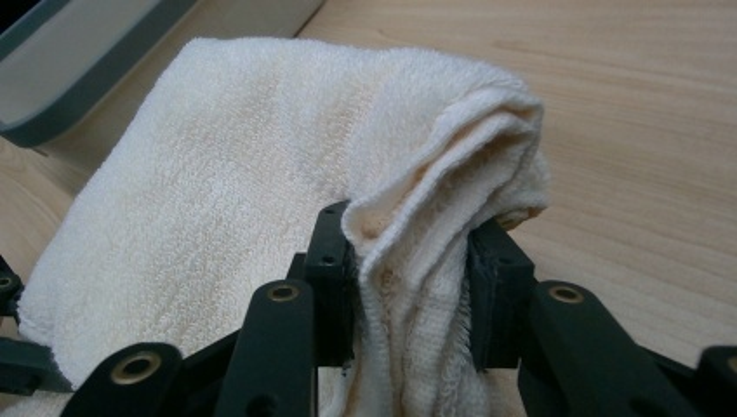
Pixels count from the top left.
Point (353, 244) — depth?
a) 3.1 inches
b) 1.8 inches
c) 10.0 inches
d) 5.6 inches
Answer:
a) 3.1 inches
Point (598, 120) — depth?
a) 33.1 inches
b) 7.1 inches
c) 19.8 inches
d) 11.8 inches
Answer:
b) 7.1 inches
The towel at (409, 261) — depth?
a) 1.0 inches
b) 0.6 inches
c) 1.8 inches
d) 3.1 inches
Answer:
d) 3.1 inches
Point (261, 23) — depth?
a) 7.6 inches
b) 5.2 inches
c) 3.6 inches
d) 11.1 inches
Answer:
d) 11.1 inches
